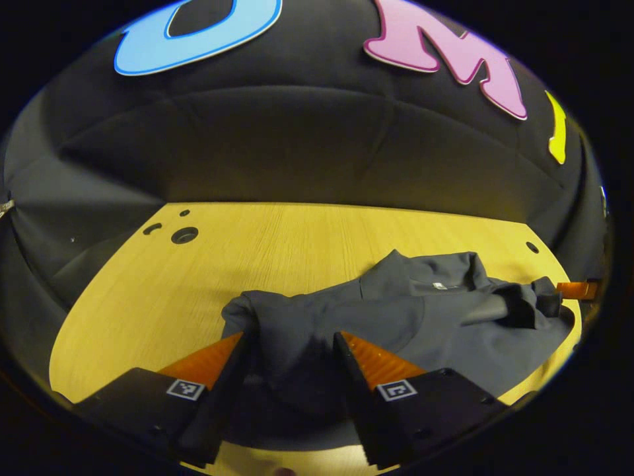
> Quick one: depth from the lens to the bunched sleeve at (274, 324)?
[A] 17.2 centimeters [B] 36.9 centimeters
A
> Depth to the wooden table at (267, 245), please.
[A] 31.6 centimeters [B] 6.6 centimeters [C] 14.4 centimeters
A
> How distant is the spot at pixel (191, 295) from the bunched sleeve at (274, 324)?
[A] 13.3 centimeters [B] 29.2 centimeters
A
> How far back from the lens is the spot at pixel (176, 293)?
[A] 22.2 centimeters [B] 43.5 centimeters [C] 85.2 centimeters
A
